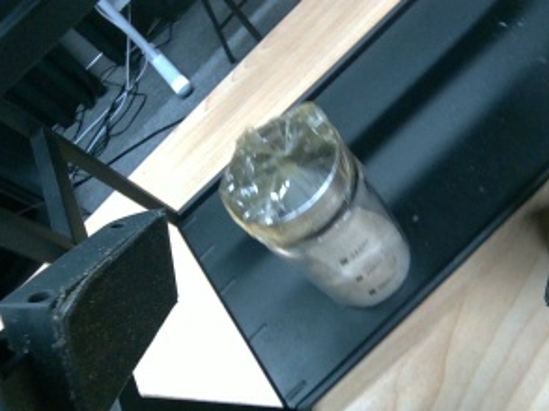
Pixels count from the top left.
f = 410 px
Looking at the picture, what's the actual width of the jar at column 301, row 198?
51 millimetres.
Where along the depth axis is the jar at column 301, row 198, counting from the camera?
156 millimetres.
